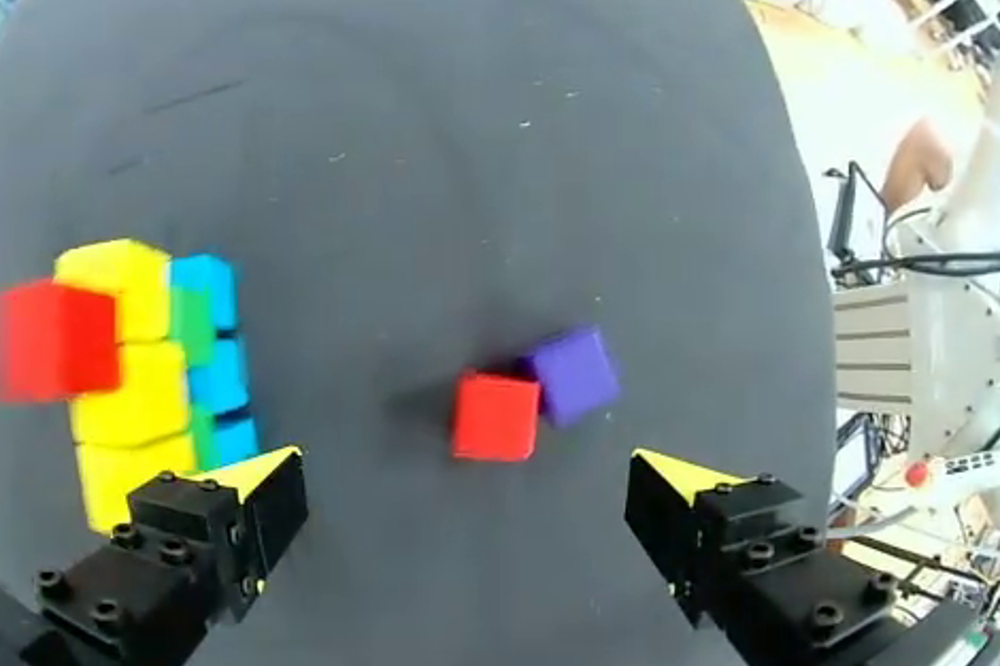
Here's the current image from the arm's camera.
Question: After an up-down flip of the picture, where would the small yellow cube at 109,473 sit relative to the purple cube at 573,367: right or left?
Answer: left

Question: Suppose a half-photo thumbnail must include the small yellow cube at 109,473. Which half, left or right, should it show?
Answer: left

